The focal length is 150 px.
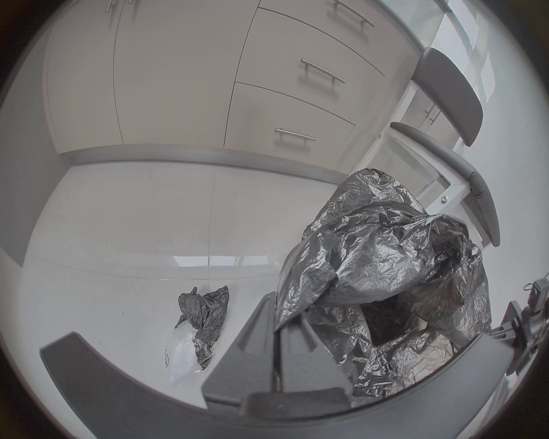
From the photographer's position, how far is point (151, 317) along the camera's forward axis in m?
0.223

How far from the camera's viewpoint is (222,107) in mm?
359

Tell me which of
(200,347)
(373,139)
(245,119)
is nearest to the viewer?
(200,347)

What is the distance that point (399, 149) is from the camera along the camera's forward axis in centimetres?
39.2

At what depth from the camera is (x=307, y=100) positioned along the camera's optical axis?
0.380 meters

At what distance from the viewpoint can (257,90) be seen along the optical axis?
0.338m

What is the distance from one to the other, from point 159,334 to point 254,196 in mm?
495

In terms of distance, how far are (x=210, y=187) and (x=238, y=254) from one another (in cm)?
27.0

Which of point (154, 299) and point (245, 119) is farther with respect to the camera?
point (245, 119)

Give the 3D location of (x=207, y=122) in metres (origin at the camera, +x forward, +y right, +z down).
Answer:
(0.384, -0.206, -0.304)

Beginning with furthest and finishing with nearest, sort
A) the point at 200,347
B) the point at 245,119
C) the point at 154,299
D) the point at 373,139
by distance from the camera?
the point at 373,139 → the point at 245,119 → the point at 154,299 → the point at 200,347

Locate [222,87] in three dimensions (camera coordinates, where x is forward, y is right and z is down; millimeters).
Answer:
(311, -144, -368)

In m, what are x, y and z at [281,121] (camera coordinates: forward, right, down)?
(0.432, 0.025, -0.324)

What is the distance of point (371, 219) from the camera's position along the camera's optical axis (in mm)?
74

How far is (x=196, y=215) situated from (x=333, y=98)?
573mm

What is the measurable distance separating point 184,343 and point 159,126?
572 mm

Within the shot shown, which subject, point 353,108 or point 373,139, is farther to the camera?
point 373,139

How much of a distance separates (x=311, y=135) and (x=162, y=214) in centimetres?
56.3

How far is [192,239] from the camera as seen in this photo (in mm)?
368

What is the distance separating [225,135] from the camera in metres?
0.439

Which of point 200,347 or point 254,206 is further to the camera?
point 254,206

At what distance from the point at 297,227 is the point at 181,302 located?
40.8 centimetres

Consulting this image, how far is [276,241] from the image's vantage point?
453 mm
